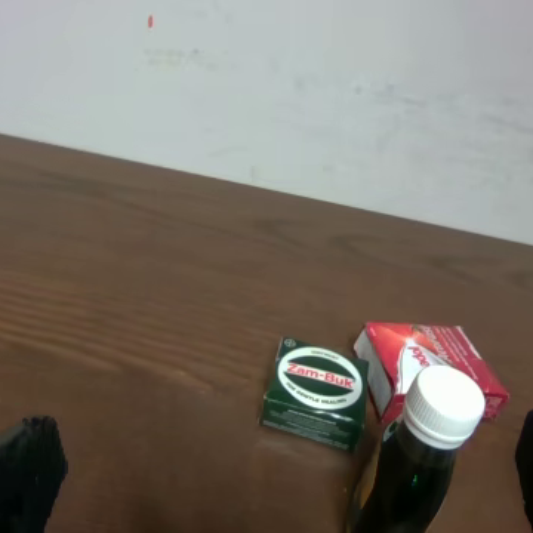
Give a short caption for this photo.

A green Zam-Buk box, a red and white box and a dark bottle with a white cap on a brown wooden surface.

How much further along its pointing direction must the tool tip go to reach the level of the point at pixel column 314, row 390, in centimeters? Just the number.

16.4

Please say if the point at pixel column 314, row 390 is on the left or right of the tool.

right

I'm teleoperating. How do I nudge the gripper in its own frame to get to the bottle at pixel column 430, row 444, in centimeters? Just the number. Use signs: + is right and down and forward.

[+6.2, +7.6, +7.1]

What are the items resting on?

A brown wooden surface

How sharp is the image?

It is a little soft, but the large Zam-Buk lettering is still readable.

